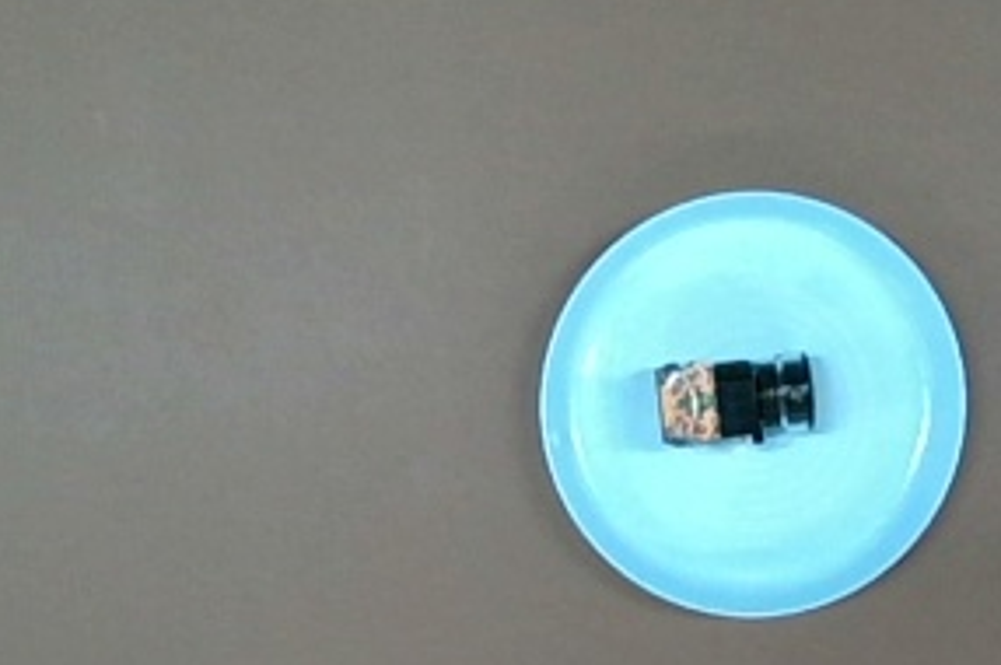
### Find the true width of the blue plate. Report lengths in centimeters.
about 18.7 centimeters

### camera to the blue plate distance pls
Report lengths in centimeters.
about 61.3 centimeters

